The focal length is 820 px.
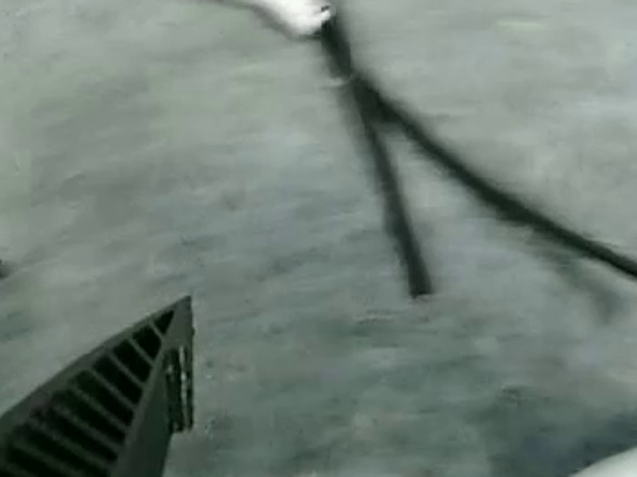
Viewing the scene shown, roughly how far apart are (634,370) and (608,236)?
1.31 inches

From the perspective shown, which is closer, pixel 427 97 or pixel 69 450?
pixel 69 450

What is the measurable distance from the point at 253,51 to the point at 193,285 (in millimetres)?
73

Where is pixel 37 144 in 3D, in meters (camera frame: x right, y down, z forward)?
(-0.081, -0.027, 0.229)

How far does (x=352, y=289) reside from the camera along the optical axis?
0.690ft

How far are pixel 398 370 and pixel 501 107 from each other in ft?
0.257

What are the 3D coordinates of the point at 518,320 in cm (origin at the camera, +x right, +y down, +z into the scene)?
(4.8, 2.0, 20.6)

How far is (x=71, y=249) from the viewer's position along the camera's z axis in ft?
0.712

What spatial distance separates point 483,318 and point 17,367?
0.387ft

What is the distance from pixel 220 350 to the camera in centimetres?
20.5

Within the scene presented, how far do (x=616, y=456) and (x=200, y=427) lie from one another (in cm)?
9.4

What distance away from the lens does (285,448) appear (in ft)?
0.642

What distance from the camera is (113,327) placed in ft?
0.684

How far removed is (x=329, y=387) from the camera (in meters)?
0.201

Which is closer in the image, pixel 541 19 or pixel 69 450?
pixel 69 450

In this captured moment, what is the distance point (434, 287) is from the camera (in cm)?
21.0

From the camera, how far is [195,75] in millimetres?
236

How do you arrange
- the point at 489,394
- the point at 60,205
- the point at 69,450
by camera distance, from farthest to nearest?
the point at 60,205
the point at 489,394
the point at 69,450

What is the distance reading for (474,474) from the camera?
0.194 m

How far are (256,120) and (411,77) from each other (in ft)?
0.148

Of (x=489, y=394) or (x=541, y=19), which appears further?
(x=541, y=19)

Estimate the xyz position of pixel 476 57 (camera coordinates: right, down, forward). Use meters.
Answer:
(0.044, -0.051, 0.234)

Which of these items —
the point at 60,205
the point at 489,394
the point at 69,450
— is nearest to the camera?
the point at 69,450
